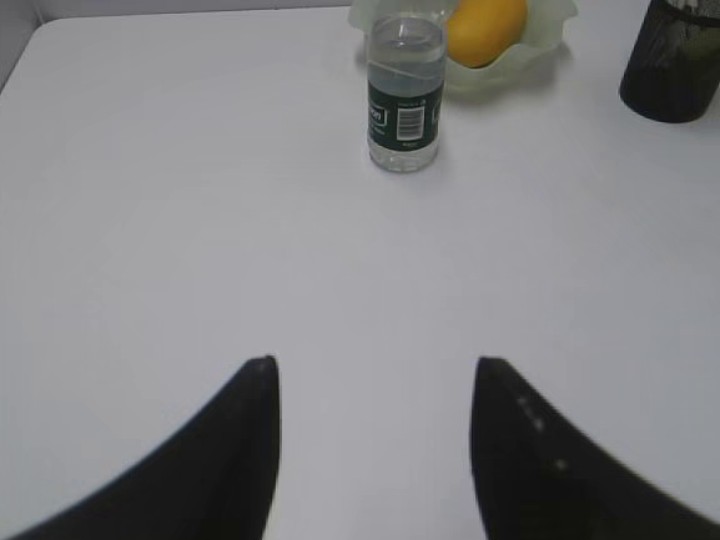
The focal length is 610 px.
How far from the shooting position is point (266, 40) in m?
0.64

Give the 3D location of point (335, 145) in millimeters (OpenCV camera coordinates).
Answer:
(-22, -108, 525)

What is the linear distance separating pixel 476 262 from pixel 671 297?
5.19 inches

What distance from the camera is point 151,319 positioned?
40.8cm

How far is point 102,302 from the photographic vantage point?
41.7cm

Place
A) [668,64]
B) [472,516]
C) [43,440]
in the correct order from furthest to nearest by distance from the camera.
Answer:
1. [668,64]
2. [43,440]
3. [472,516]

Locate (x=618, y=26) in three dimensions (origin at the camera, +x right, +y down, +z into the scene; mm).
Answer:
(277, -261, 651)

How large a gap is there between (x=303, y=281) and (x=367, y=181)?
11.3cm

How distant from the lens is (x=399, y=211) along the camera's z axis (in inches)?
18.62

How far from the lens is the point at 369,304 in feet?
1.36

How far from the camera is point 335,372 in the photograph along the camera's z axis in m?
0.38

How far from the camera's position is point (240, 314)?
41.0cm

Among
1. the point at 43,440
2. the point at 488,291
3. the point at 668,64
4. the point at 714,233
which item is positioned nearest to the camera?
the point at 43,440

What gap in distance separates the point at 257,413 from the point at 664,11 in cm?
52.5

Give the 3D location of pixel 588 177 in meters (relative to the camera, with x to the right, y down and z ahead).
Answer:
(0.185, -0.075, 0.496)

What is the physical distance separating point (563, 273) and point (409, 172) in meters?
0.15

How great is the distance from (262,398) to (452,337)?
1.004 feet

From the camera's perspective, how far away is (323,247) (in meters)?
0.45

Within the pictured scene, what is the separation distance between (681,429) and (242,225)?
1.044 feet

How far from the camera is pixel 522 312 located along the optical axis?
412 millimetres

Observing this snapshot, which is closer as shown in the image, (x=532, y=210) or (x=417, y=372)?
(x=417, y=372)

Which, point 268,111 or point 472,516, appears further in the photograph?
point 268,111

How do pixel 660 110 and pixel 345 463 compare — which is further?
pixel 660 110
